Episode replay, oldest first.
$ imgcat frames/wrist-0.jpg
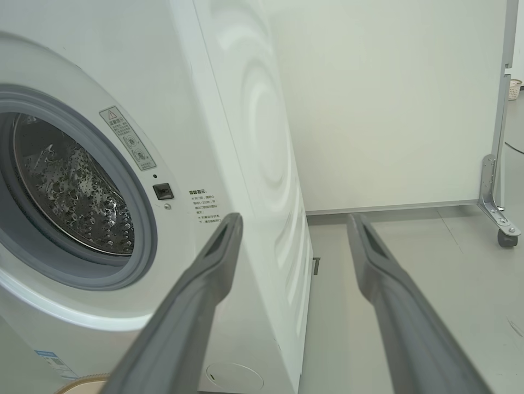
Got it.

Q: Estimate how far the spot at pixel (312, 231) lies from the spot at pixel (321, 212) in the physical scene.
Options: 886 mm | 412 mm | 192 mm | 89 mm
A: 89 mm
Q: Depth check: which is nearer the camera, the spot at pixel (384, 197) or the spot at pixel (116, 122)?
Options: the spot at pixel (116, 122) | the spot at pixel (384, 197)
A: the spot at pixel (116, 122)
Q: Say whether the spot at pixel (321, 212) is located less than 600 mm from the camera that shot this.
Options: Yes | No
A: No
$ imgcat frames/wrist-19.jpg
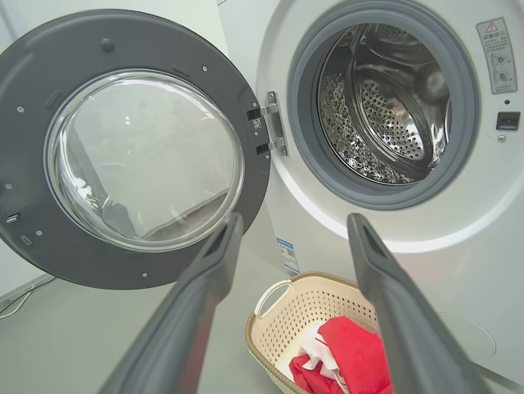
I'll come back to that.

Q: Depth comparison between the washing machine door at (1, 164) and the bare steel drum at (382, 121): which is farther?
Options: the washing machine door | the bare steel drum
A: the bare steel drum
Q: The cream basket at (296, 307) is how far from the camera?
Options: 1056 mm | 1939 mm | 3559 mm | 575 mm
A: 575 mm
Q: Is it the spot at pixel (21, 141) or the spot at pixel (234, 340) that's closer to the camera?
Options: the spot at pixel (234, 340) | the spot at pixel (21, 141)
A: the spot at pixel (21, 141)
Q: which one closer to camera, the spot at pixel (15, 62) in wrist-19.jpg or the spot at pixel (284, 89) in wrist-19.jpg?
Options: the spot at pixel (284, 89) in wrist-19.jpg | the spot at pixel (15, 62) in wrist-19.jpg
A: the spot at pixel (15, 62) in wrist-19.jpg
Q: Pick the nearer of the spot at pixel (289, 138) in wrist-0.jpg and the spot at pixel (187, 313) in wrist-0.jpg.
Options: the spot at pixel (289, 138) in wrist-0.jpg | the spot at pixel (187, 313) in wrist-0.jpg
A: the spot at pixel (187, 313) in wrist-0.jpg
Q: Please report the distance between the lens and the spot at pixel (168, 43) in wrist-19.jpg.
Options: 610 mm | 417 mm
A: 417 mm
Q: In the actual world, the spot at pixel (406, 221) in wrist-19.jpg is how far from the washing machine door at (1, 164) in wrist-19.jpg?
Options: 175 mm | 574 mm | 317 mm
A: 574 mm
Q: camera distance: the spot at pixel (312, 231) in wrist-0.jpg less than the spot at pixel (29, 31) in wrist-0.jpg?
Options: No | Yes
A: No
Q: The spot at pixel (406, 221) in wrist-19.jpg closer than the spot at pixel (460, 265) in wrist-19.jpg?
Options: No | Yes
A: No
